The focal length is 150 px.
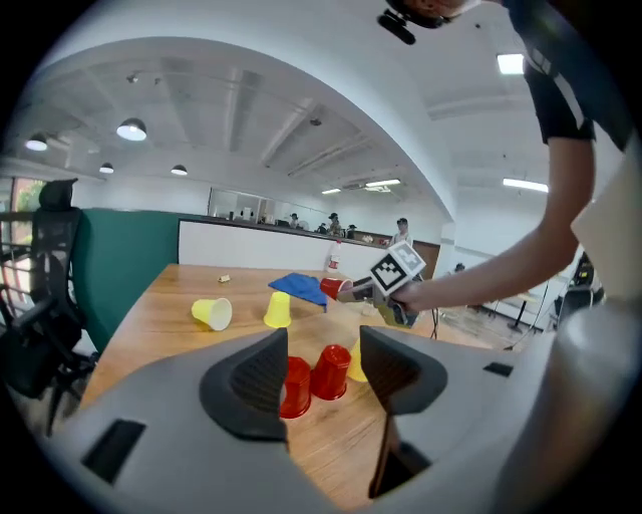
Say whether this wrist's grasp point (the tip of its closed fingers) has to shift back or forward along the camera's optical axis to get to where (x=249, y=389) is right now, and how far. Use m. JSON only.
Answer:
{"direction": "back", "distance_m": 0.058}

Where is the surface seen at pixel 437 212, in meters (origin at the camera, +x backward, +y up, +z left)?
(-3.813, 1.318, -3.487)

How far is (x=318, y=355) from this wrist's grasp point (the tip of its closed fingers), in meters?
0.250

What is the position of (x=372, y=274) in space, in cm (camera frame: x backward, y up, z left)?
(-27.8, -3.5, -9.7)

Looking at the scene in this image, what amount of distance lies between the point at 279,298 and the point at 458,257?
4970 mm

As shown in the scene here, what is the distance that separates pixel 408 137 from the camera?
1.420 metres

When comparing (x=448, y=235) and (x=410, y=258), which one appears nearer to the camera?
(x=410, y=258)

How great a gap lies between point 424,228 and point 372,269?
4985 mm

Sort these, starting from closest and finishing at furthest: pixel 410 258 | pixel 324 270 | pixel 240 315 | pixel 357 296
pixel 410 258 < pixel 357 296 < pixel 240 315 < pixel 324 270

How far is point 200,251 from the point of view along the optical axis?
602mm

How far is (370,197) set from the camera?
5.321 meters

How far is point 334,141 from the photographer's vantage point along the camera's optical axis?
3234mm

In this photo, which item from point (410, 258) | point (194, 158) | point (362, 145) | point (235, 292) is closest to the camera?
point (410, 258)

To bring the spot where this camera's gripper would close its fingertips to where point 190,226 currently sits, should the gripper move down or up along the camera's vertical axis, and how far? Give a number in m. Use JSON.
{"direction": "up", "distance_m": 0.188}

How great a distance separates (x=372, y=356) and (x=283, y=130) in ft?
14.171

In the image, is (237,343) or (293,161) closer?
(237,343)

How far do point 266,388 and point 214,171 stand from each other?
5.999 meters

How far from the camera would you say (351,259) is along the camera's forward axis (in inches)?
45.73

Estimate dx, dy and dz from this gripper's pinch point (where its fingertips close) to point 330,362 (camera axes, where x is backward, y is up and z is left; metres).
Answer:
(-0.088, -0.106, -0.005)

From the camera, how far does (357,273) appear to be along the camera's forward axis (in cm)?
124.9

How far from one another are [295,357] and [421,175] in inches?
99.22

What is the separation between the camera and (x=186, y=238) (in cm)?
55.1

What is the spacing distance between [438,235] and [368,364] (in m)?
5.120

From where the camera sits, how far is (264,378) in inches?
2.50

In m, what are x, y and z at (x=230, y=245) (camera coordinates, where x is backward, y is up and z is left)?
(-0.676, 0.052, 0.449)

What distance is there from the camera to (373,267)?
0.275 m

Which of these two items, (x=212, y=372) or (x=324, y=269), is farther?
(x=324, y=269)
